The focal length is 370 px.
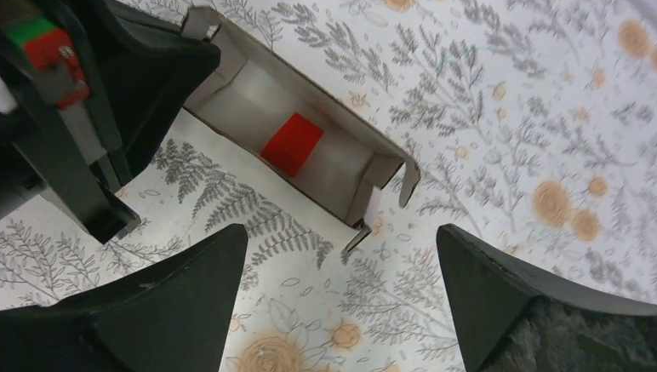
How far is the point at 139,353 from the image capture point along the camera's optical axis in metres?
0.074

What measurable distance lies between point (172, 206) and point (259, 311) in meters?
0.092

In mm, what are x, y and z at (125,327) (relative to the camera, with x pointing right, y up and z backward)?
(-38, -26, -69)

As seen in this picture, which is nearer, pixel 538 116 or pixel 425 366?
pixel 425 366

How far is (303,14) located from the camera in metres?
0.281

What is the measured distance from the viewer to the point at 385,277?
27.3 cm

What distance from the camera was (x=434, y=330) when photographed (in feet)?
0.907

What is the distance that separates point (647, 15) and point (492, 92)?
8.57 inches

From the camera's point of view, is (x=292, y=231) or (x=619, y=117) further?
(x=619, y=117)

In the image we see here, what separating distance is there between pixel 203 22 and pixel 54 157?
0.098 m

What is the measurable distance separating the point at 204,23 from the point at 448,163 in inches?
8.18

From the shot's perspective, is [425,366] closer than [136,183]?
No

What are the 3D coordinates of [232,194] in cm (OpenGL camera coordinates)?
(-6.5, -0.6, -25.5)

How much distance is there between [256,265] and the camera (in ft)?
0.834

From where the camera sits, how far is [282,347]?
0.252 metres

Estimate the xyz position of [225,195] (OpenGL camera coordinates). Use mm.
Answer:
(-70, -6, -254)

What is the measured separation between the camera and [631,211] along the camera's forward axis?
332 millimetres

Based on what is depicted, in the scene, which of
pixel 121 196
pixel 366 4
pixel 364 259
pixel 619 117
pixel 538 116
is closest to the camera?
pixel 121 196

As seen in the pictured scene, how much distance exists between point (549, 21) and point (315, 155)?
0.866 ft

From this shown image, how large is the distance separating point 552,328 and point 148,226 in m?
0.236

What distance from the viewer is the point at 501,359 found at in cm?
8.8

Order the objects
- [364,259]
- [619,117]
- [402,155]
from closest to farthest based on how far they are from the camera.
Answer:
[402,155] → [364,259] → [619,117]

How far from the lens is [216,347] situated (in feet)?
0.385
